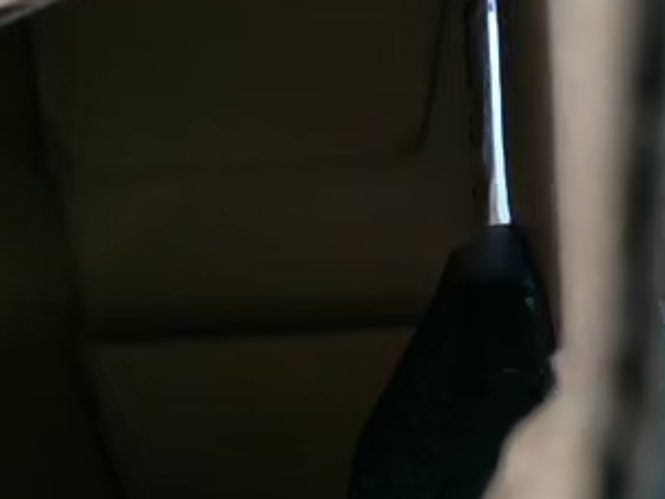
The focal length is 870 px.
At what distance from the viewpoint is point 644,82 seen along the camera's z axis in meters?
0.065

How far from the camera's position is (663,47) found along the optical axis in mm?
67

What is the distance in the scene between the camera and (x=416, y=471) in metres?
0.078

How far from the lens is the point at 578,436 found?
7.8 centimetres
